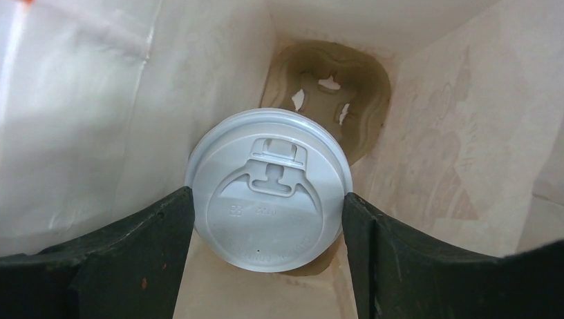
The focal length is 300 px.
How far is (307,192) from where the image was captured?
14.4 cm

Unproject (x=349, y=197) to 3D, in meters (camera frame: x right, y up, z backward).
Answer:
(0.030, -0.017, -0.133)

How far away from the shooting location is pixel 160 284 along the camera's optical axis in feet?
0.347

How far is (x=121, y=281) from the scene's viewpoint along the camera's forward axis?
8.0 centimetres

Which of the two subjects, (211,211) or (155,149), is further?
(211,211)

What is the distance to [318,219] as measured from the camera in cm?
14.8

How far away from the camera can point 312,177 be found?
0.138 metres

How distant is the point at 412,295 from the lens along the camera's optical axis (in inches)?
2.68

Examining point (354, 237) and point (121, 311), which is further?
point (354, 237)

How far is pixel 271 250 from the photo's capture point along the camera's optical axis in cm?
15.3

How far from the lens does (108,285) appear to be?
75mm

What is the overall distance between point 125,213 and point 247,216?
0.183 feet

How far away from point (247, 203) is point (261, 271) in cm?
3.9

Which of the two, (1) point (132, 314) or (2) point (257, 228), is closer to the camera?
(1) point (132, 314)

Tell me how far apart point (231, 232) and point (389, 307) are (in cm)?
8.7

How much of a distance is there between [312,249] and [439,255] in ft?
0.290

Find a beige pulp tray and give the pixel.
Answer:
[363,85]

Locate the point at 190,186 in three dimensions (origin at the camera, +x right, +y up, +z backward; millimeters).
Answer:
(-45, -13, -144)
